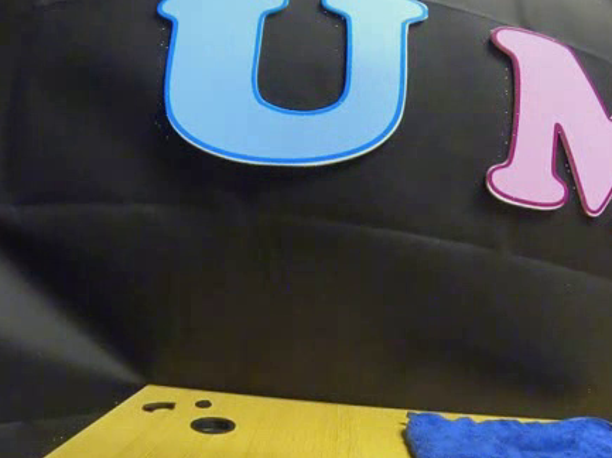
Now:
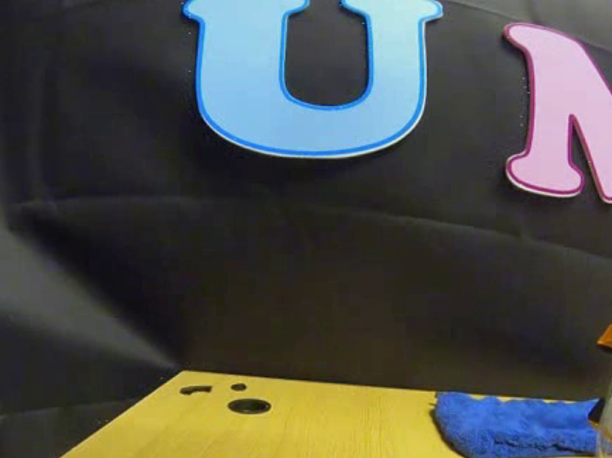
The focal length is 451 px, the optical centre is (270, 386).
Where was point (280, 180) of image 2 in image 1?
[250, 188]
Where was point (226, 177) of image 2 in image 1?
[195, 184]
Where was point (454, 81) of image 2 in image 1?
[435, 86]
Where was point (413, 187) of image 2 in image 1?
[389, 197]
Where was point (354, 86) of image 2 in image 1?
[330, 91]
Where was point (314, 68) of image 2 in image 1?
[289, 71]
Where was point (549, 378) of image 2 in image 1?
[524, 397]
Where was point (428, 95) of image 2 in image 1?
[408, 101]
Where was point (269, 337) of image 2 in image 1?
[234, 352]
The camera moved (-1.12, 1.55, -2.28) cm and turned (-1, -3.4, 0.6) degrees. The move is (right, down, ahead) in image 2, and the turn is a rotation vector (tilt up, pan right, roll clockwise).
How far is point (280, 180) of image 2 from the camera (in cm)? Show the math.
Same point in image 1: (250, 188)
Lens distortion: too large to triangulate
Depth by eye ≈ 51.7 cm
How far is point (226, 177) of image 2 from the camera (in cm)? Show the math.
Same point in image 1: (195, 184)
Lens distortion: too large to triangulate
Depth by eye ≈ 52.4 cm
